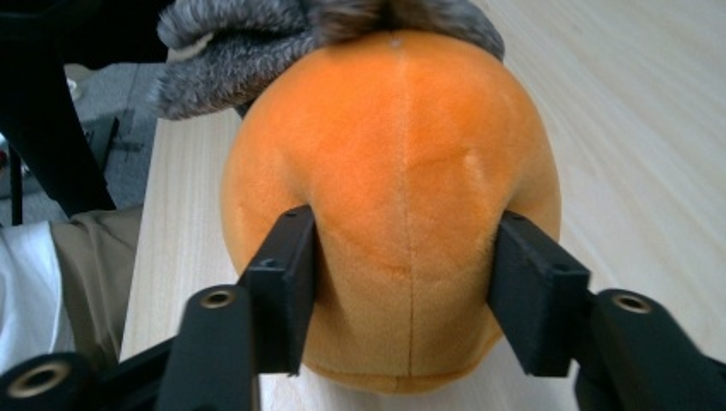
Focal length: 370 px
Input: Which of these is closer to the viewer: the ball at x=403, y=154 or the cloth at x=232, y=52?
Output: The ball
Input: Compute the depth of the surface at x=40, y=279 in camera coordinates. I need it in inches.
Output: ~10.2 in
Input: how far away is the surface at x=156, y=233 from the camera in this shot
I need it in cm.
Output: ~20.3 cm
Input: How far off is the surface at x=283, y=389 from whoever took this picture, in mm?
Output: ~152 mm
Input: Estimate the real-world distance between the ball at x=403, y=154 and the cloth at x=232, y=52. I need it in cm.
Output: ~9.2 cm
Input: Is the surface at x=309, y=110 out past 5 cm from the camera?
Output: Yep
